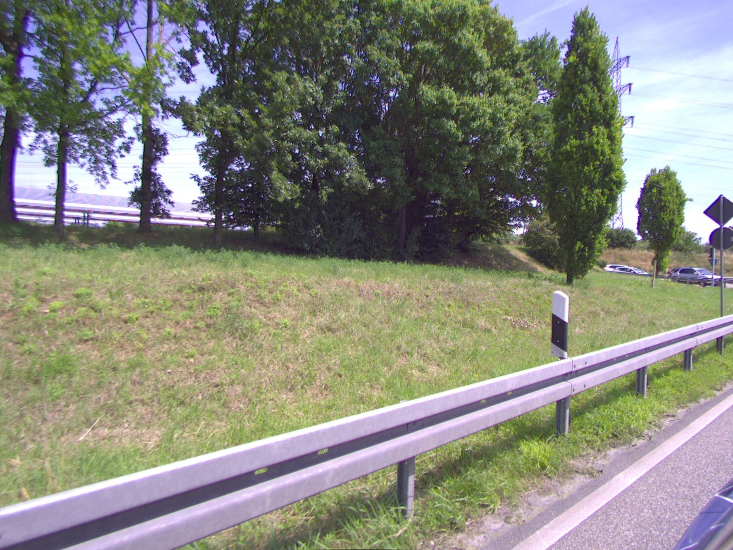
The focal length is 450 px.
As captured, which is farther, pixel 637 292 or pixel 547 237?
pixel 547 237

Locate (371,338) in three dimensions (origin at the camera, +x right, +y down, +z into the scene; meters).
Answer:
(0.08, 0.99, 7.42)

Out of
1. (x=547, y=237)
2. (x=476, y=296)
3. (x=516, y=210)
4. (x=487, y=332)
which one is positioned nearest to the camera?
(x=487, y=332)

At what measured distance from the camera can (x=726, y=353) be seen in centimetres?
761

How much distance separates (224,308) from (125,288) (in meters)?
1.54

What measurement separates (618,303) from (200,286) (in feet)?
42.9

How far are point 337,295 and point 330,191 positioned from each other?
8725 mm

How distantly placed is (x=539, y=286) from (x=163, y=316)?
11.3 metres

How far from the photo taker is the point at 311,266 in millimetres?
10989

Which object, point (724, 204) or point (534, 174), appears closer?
point (724, 204)

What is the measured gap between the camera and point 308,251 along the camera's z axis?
16932mm

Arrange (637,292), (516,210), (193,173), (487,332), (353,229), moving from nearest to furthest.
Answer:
1. (487,332)
2. (193,173)
3. (353,229)
4. (637,292)
5. (516,210)

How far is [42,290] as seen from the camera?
6429 millimetres

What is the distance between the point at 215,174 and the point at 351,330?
10.3 metres

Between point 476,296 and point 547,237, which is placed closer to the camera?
point 476,296

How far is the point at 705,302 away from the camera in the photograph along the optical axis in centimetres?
1910

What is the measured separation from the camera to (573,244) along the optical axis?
16.7 metres

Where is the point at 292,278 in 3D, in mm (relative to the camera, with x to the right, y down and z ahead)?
(-1496, 69, 9248)

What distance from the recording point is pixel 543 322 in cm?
1099

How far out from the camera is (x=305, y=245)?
54.4ft

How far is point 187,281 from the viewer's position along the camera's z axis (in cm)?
783

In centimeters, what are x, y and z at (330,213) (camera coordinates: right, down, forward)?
(-134, -218, 1674)

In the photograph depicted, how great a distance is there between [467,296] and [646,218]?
2772 cm
